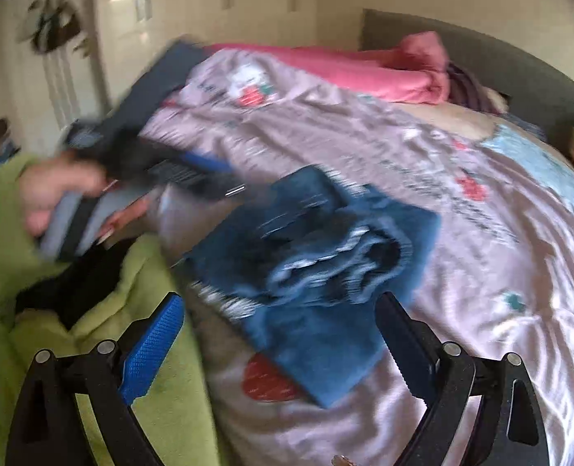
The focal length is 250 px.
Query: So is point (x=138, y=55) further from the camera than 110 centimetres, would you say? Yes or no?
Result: yes
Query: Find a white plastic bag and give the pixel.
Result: not visible
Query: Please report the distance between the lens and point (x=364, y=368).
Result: 16.3 centimetres
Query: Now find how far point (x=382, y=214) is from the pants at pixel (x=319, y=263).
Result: 11.3 centimetres
